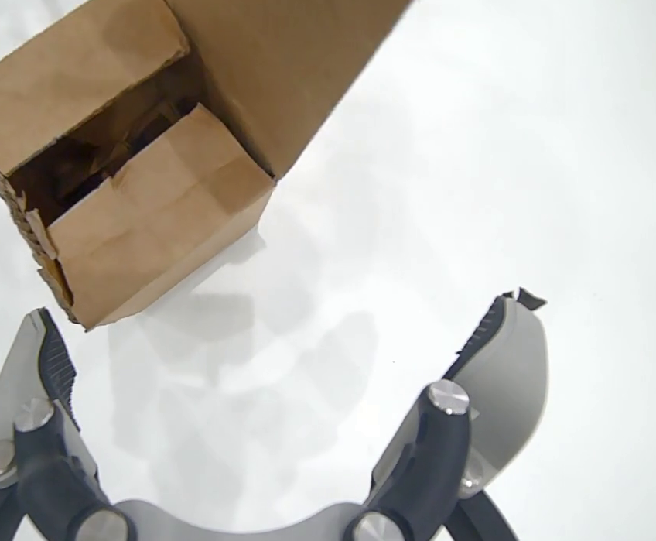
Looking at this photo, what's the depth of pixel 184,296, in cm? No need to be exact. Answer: 19 cm.
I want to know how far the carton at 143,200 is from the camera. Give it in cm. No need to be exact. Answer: 12 cm.
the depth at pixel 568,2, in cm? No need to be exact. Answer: 25 cm.
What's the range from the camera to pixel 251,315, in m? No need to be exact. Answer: 0.20 m.
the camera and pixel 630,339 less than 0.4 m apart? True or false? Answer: True.
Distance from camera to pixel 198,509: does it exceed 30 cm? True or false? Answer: False.
